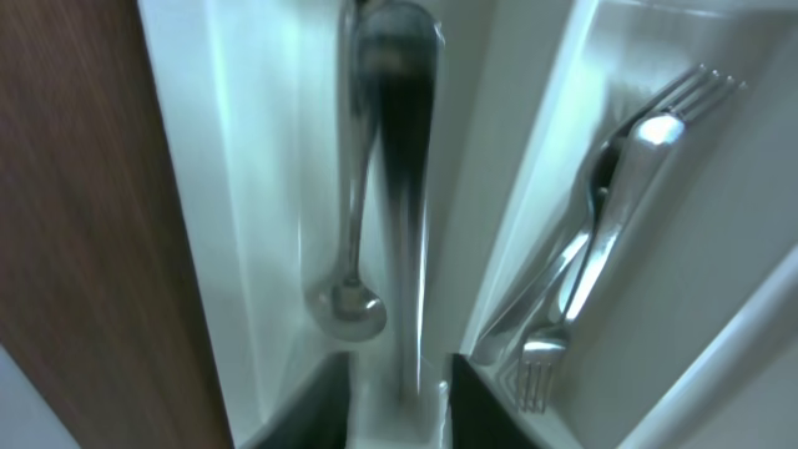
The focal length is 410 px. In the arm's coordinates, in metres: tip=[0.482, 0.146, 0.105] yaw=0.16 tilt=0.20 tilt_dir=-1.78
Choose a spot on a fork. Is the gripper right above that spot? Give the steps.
Fork: pixel (700, 91)
Where the gripper would land: (413, 168)
Offset right in the image ≈ 0.108 m
Offset up in the image ≈ 0.036 m
Image right, in the arm's axes = (cos(yaw), sin(yaw)) = (cos(0.16), sin(0.16)) = (0.987, 0.159)
Image up, in the arm's axes = (-sin(yaw), cos(yaw)) = (-0.159, 0.987)
Move = offset right * image right + offset up * image up = 0.108 * (0.987, 0.159) + 0.036 * (-0.159, 0.987) = (0.101, 0.053) m
New position = tip + move = (0.482, 0.146) + (0.101, 0.053) = (0.583, 0.199) m
Distance to move = sqrt(0.101^2 + 0.053^2) = 0.114 m
Lined up (within 0.02 m)? 0.114 >= 0.02, so no
